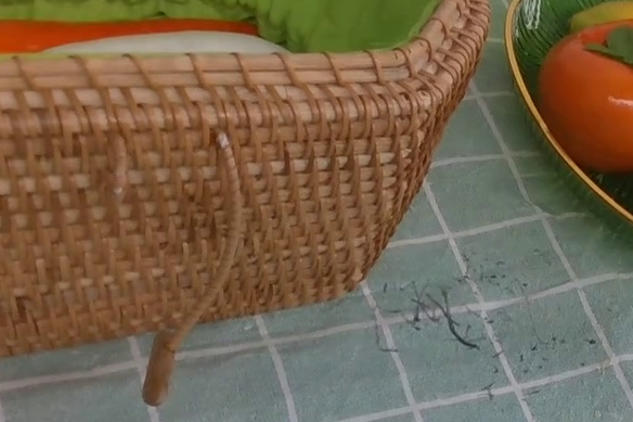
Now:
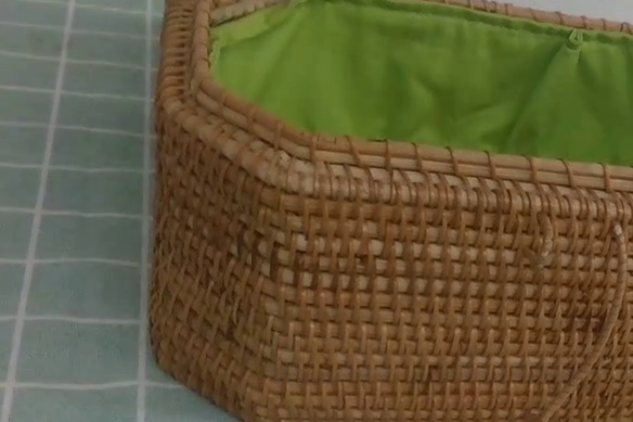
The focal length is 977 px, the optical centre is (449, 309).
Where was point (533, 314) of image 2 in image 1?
[138, 231]
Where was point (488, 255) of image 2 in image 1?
[51, 183]
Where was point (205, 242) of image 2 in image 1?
out of view
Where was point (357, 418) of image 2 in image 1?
out of view
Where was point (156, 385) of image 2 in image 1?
out of view
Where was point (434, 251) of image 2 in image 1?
out of view
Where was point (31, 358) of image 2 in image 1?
out of view
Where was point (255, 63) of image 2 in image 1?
out of view
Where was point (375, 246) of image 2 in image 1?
out of view
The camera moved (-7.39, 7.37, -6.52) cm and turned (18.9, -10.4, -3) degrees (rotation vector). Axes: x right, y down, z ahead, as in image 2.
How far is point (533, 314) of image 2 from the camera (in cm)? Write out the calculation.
Same point in image 1: (138, 231)
Lens distortion: small
Corrected for the turn = (138, 231) rotated by (-18.9, 10.4, 3) degrees = (316, 544)
Disparity in y = 544 − 314 = 230 px
Pixels from centre = 544 − 309 = 235 px
Depth = (focal length × move down − pixels from centre × move ahead) / disparity = (977 × 7.37 − 235 × (-6.52)) / 230 = (7200.49 − (-1532.2)) / 230 = 8732.69 / 230 = 38.0 cm
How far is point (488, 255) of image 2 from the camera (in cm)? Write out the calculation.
Same point in image 1: (51, 183)
Lens distortion: small
Corrected for the turn = (51, 183) rotated by (-18.9, 10.4, 3) degrees = (243, 492)
Disparity in x = 243 − 488 = -245 px
Pixels from centre = 243 − 449 = -206 px
Depth = (focal length × move right − pixels from centre × move ahead) / disparity = (977 × (-7.39) − (-206) × (-6.52)) / (-245) = (-7220.03 − 1343.12) / (-245) = -8563.15 / (-245) = 35.0 cm
